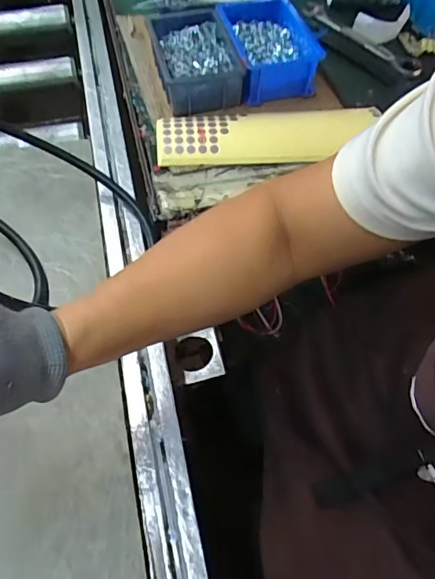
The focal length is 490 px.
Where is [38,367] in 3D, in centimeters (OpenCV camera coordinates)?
(-9.3, 4.0, 25.3)

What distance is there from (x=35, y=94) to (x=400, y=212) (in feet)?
2.063

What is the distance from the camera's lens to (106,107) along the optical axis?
63.9 centimetres

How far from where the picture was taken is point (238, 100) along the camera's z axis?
61.1 centimetres

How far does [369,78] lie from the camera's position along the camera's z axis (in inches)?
25.64

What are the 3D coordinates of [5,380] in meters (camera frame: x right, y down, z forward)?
(-0.102, 0.043, 0.234)

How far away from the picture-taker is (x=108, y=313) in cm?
29.2

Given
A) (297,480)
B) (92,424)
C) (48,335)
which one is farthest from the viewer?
(297,480)

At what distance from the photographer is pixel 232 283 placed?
0.344 meters

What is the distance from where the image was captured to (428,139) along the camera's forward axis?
0.274 meters

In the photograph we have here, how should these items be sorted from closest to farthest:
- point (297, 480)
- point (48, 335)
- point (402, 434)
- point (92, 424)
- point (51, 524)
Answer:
1. point (48, 335)
2. point (51, 524)
3. point (92, 424)
4. point (402, 434)
5. point (297, 480)

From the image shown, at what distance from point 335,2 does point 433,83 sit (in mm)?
582

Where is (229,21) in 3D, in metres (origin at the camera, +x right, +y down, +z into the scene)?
(0.015, -0.352, 0.643)

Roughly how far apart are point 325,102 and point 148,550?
53.3cm

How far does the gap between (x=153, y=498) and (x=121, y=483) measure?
27 millimetres

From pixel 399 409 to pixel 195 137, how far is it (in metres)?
0.360

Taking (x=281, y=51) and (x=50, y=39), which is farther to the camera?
(x=50, y=39)

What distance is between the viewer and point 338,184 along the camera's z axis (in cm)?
30.7

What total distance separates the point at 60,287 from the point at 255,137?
275 mm

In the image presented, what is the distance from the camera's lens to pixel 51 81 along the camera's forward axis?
706 millimetres

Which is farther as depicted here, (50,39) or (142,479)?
(50,39)

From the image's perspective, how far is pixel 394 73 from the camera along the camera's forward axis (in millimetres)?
662

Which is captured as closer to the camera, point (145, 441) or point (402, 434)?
point (145, 441)
